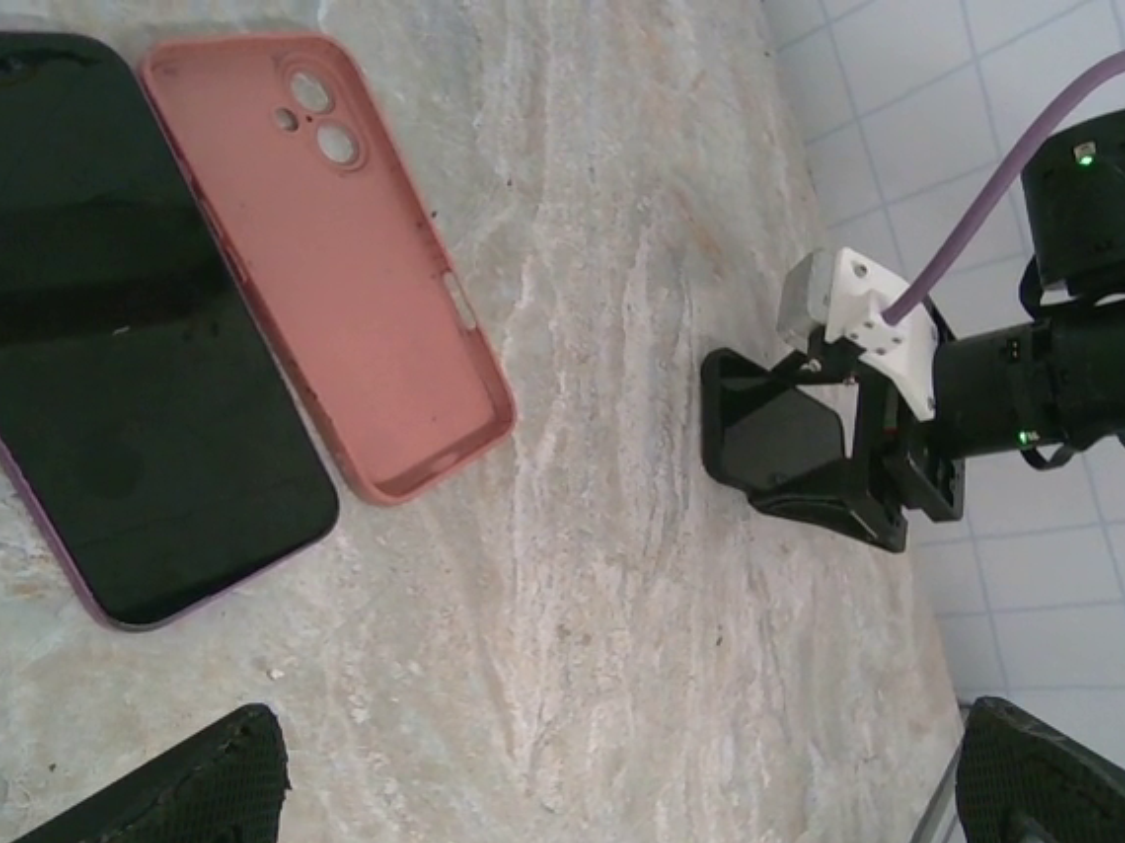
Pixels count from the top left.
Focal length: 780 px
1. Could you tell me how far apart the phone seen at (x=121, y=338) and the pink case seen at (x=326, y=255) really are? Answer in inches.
Looks like 3.0 inches.
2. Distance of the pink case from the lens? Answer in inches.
About 10.0 inches.
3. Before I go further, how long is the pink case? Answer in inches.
About 6.0 inches.
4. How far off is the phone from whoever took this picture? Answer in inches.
7.7 inches.
